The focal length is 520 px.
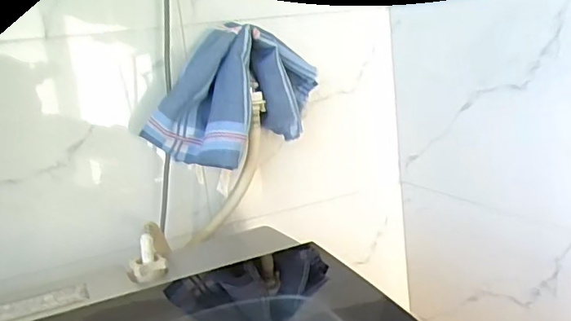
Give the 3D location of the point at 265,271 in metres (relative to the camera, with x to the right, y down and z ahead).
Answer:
(-0.029, 0.162, 0.761)

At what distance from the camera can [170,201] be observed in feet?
2.37

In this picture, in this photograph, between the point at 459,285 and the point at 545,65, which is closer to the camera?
the point at 545,65

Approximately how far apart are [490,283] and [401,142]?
0.921ft

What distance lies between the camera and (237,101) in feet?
2.16

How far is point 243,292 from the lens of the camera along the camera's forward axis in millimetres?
739

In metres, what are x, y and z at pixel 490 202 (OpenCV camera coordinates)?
(0.292, 0.060, 0.746)

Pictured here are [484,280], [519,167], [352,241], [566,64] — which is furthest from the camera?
[352,241]

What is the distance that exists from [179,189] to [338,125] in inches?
11.74

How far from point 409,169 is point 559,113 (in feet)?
1.01

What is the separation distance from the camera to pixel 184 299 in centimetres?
73.7

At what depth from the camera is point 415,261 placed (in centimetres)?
94.9

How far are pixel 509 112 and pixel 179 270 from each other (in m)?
0.50

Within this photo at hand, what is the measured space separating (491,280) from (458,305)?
9.6 centimetres

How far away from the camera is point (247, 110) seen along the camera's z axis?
66.5 cm

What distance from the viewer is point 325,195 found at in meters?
0.90

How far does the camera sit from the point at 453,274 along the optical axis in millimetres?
849

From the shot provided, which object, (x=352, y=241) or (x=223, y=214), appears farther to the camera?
(x=352, y=241)

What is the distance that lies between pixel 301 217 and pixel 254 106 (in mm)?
251

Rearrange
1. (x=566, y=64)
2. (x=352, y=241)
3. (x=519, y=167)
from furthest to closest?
(x=352, y=241) > (x=519, y=167) > (x=566, y=64)

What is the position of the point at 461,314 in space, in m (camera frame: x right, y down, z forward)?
(0.285, 0.251, 0.850)

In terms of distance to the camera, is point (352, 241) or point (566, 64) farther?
point (352, 241)

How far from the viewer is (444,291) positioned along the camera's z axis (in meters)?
0.88
